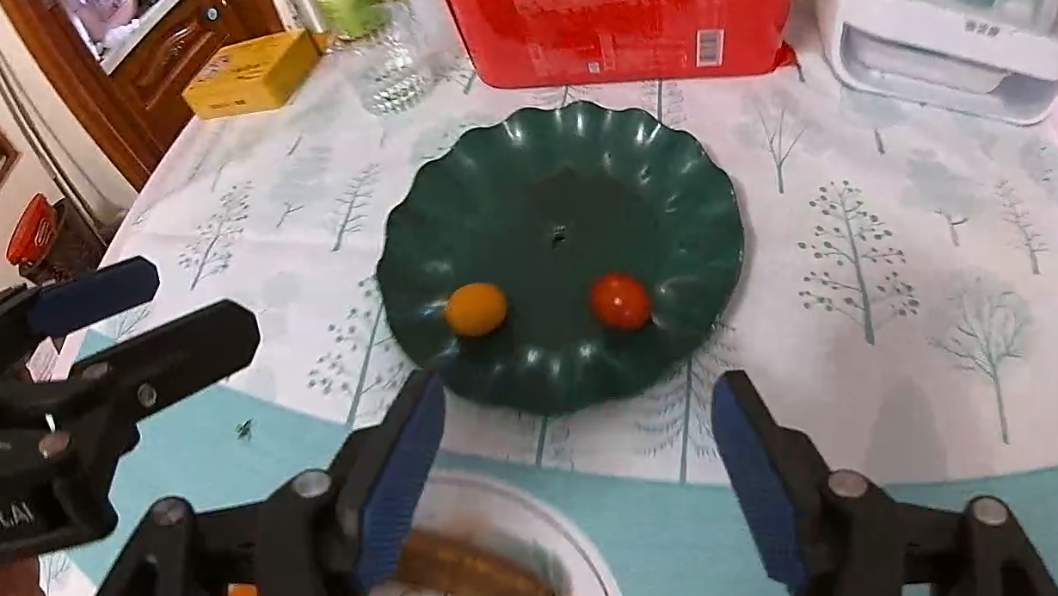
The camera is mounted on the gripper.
1. would the dark green scalloped plate be more than 500 millimetres across
Reply YES or NO.
NO
2. would the small red tomato seen at (620, 303) be more than 60 millimetres across
Reply YES or NO.
NO
3. Distance of the dark green scalloped plate from the lens? Roughly is fine.
around 375 millimetres
4. I'm trying to tell which is farther from the camera, the small red tomato seen at (620, 303) or the yellow box seen at (257, 74).
the yellow box
